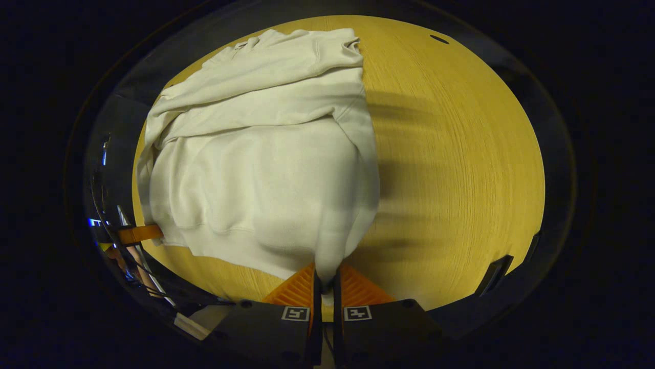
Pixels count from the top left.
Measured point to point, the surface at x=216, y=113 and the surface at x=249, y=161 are 11.1 cm apart.
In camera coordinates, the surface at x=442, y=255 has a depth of 14.0 cm.
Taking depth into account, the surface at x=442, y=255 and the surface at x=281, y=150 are 21.9 cm apart.
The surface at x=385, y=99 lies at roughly 15.5 cm from the camera.
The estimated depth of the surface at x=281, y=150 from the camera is 14.9 cm.
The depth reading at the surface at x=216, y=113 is 16.0 cm.
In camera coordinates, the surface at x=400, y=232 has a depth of 14.9 cm.
